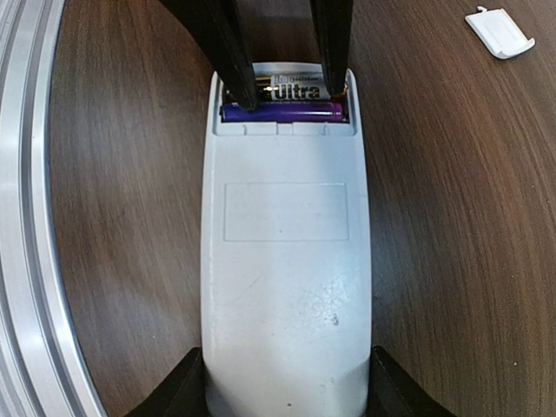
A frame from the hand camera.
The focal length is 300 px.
How far off is the small white battery cover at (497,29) from the fingertips in each gripper direction (centimetres)? Roughly is fine. Relative to the gripper's fingertips, the small white battery cover is positioned 13 cm right, 14 cm up and 10 cm forward.
What's the depth to the purple battery (centimetres)? Roughly is fine. Looking through the camera, the purple battery is about 10 cm away.
How far must the end effector travel sideways and vertically to aim directly at the purple battery (centimetres)? Roughly is fine. In the plane normal to the approach direction, the tool must move to align with the purple battery by 0 cm left and 8 cm up.
